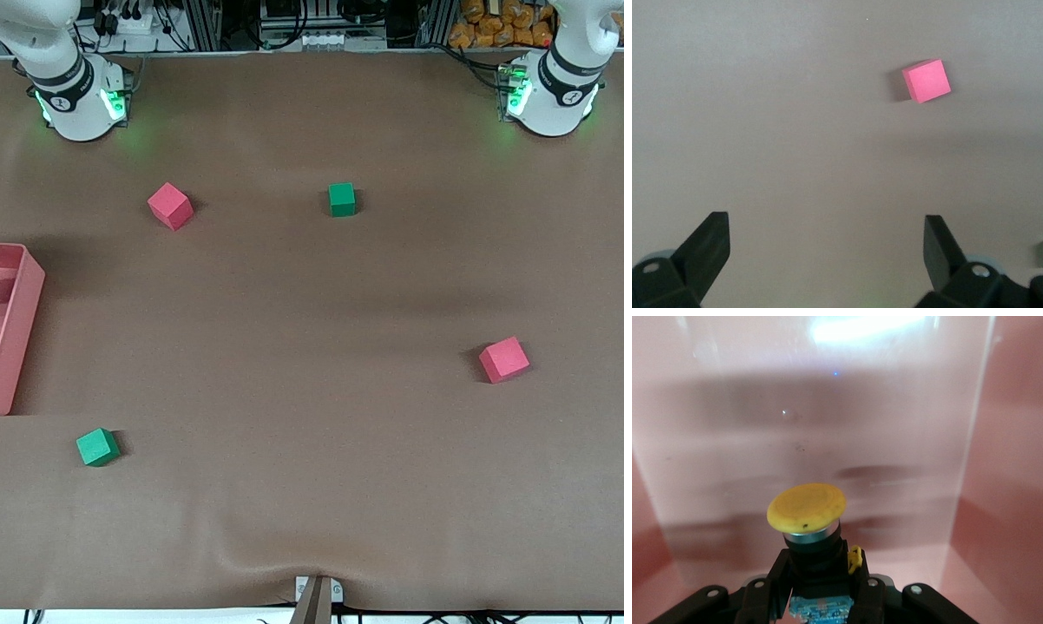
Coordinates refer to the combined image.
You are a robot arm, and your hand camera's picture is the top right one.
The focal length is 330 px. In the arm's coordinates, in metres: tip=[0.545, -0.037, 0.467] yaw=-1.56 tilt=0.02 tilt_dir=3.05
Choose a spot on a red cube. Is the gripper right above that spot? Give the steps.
Red cube: at (927, 80)
Going straight down, the gripper lands at: (843, 113)
Error right in the picture ~ 0.144 m
Error up in the picture ~ 0.060 m
Picture right, in the arm's axes = (cos(yaw), sin(yaw)) = (cos(-1.56), sin(-1.56)) = (0.011, -1.000)
Picture up, in the arm's axes = (-sin(yaw), cos(yaw)) = (1.000, 0.011)
Move = error right * picture right + error up * picture up = 0.144 * (0.011, -1.000) + 0.060 * (1.000, 0.011) = (0.062, -0.143) m
Target = tip + move = (0.545, -0.037) + (0.062, -0.143) = (0.607, -0.180) m
Distance to move = sqrt(0.062**2 + (-0.143)**2) = 0.156 m
Lined up (within 0.02 m)? 0.156 >= 0.02, so no
